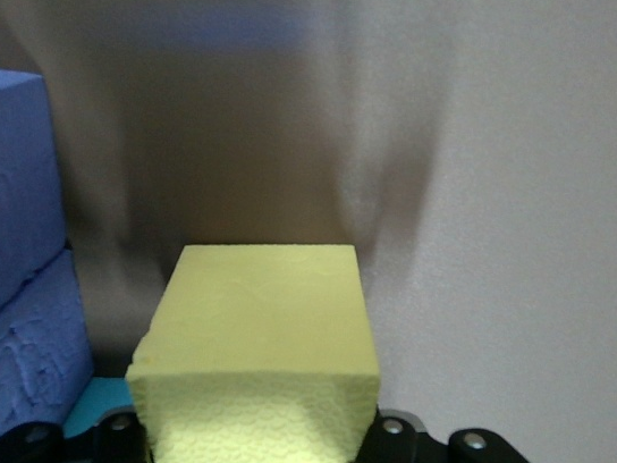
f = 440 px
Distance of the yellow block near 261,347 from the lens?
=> That's 10.7 cm.
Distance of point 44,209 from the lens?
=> That's 13.7 cm.
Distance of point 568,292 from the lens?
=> That's 16.4 cm.
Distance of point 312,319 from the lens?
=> That's 11.6 cm.
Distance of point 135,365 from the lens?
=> That's 10.2 cm.
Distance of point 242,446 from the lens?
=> That's 10.9 cm.
